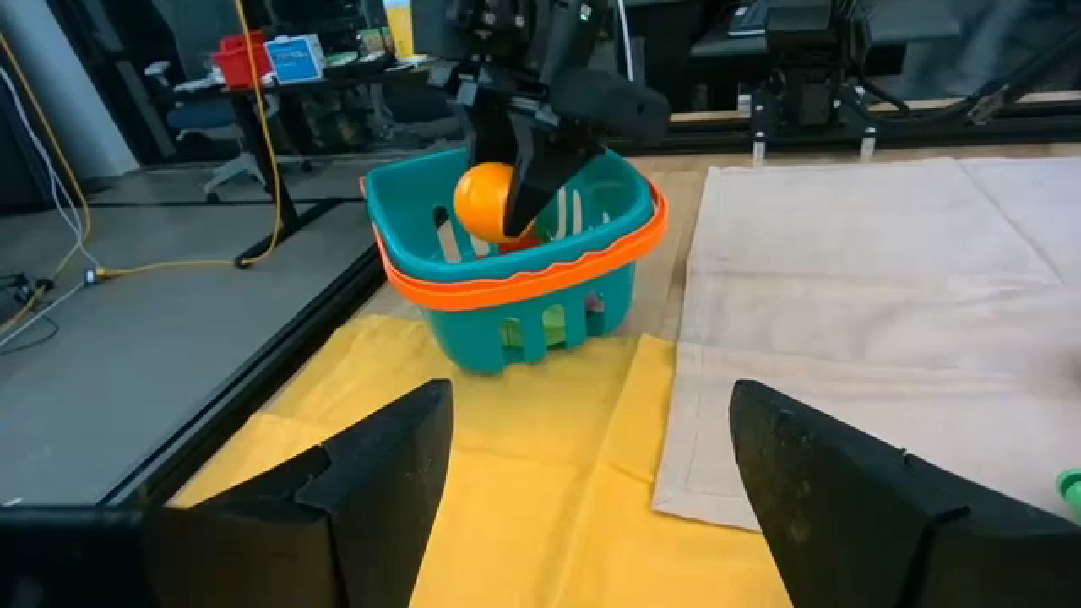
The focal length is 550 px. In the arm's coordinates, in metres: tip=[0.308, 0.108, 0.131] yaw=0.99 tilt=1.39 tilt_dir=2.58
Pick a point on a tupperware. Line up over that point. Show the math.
Tupperware: pixel (516, 271)
Spot straight below the gripper: below the image
Offset right in the image ≈ -0.032 m
Offset up in the image ≈ 0.168 m
Image right, in the arm's axes = (cos(yaw), sin(yaw)) = (cos(0.99), sin(0.99)) = (0.549, 0.836)
Image up, in the arm's axes = (-sin(yaw), cos(yaw)) = (-0.836, 0.549)
Move = offset right * image right + offset up * image up = -0.032 * (0.549, 0.836) + 0.168 * (-0.836, 0.549) = (-0.158, 0.065) m
New position = tip + move = (0.308, 0.108) + (-0.158, 0.065) = (0.150, 0.173) m
Distance to move = sqrt((-0.158)^2 + 0.065^2) = 0.171 m
Lined up already (within 0.02 m)? 0.171 >= 0.02, so no
